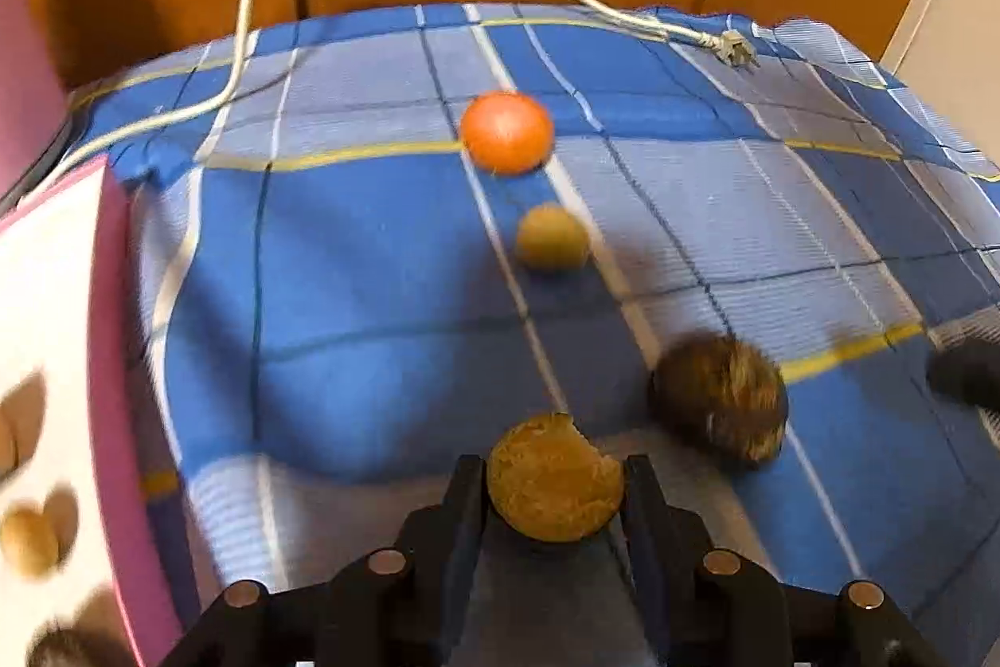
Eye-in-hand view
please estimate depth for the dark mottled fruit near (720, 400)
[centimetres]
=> 13.6 cm, roughly.
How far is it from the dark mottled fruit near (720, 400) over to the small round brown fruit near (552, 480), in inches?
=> Estimated: 2.3 in.
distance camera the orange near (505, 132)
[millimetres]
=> About 192 mm.
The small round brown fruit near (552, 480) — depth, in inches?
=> About 4.2 in.
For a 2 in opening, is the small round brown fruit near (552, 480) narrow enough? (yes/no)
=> Yes
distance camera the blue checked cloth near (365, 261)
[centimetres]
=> It's roughly 17.1 cm from the lens.
